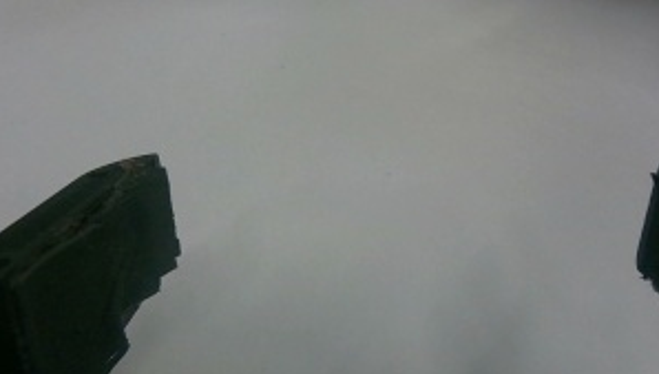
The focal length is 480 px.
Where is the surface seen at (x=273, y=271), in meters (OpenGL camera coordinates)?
(-0.019, -0.028, -0.165)

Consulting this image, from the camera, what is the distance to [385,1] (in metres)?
0.297

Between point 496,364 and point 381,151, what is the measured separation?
0.312 feet

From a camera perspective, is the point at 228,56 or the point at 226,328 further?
the point at 228,56

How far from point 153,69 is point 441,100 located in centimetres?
14.0

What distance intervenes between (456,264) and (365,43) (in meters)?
0.143

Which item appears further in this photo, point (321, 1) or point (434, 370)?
point (321, 1)

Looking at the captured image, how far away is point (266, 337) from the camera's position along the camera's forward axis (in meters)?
0.149

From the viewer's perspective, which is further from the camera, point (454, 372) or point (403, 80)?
point (403, 80)

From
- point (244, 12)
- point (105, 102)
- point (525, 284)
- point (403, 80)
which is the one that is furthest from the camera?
point (244, 12)

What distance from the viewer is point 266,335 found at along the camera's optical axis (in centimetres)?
15.0

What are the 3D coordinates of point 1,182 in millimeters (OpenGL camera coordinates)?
(-119, 2, -182)

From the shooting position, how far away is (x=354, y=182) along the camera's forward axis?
7.61 inches

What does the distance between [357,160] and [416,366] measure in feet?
0.284

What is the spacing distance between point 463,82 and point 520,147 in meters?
0.050

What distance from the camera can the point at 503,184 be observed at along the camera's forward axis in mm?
197

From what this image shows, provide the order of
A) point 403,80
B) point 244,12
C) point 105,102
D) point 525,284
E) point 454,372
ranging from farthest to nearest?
point 244,12, point 403,80, point 105,102, point 525,284, point 454,372

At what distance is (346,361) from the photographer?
14.6 centimetres

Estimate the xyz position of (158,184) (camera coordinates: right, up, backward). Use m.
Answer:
(-0.029, 0.000, -0.084)

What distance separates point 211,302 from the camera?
0.156 metres

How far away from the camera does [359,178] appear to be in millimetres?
195

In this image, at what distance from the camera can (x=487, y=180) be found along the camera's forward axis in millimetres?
199

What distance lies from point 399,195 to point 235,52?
120 millimetres
